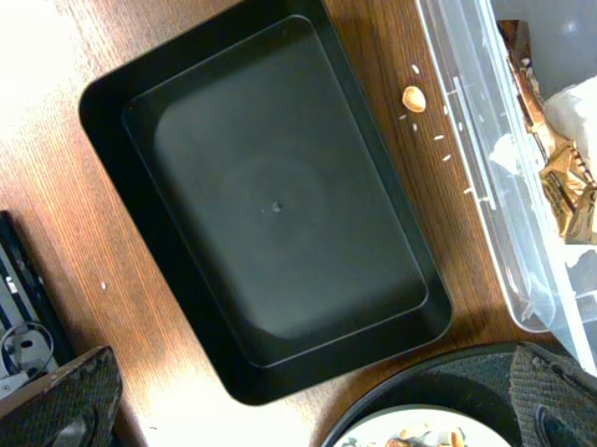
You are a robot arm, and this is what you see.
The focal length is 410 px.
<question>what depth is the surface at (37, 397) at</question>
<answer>Approximately 0.071 m.</answer>
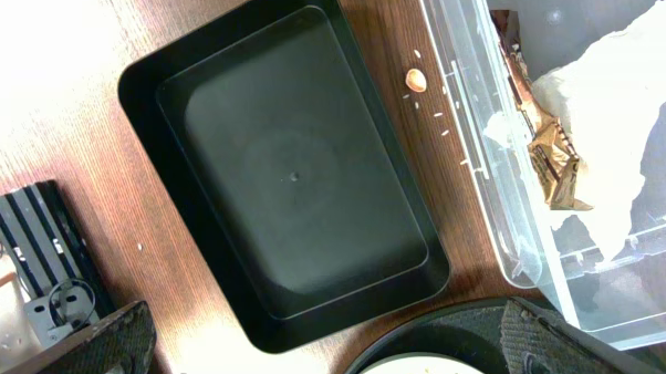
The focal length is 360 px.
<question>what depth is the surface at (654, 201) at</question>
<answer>Approximately 0.310 m.</answer>
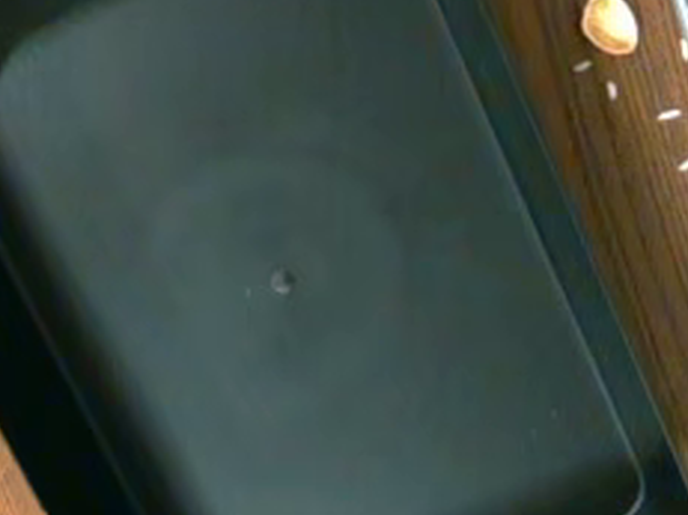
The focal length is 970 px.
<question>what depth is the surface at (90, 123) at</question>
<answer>Approximately 0.325 m.</answer>
